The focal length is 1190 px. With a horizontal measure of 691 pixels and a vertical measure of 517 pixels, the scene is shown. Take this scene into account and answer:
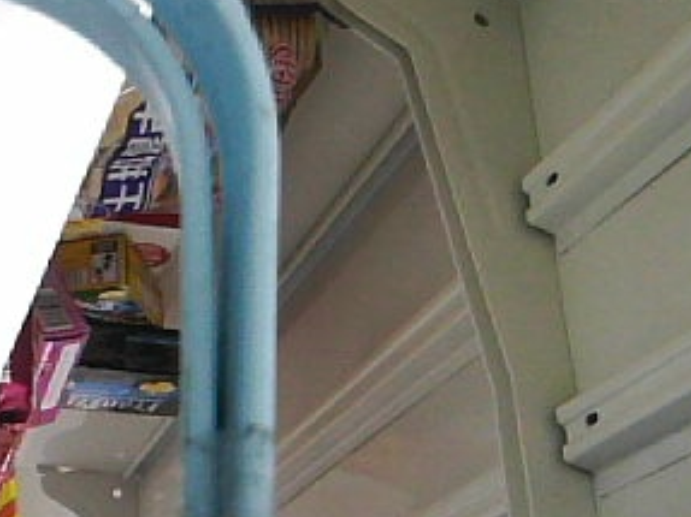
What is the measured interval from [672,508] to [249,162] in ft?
1.42

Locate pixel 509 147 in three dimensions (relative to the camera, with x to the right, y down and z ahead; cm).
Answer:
(8.4, -5.7, 63.3)

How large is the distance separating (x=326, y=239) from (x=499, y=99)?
258 millimetres

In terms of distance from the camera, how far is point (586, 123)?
22.41 inches

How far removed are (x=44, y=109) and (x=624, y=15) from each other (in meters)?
0.43

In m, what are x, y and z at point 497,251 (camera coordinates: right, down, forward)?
(0.074, -0.003, 0.595)

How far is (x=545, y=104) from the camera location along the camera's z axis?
0.64 m

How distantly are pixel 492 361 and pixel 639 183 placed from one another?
0.10m

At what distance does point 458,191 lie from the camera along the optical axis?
608 mm

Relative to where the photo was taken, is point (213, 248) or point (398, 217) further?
point (398, 217)

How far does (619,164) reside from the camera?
55.9 cm

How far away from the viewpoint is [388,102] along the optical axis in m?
0.76

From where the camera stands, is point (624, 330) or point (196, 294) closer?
point (196, 294)

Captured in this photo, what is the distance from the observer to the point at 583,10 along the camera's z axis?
62.6cm

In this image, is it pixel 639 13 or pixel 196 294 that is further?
pixel 639 13

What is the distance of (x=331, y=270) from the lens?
2.923 feet

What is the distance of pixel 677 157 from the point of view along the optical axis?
1.732 feet

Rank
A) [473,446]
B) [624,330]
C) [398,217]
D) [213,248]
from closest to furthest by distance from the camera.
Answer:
[213,248] < [624,330] < [473,446] < [398,217]

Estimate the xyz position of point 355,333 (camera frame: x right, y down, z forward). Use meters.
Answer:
(0.007, 0.052, 0.829)

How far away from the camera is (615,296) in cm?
55.4

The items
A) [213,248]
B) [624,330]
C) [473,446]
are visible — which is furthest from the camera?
[473,446]

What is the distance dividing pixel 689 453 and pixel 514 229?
154 mm

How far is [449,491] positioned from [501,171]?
184 millimetres
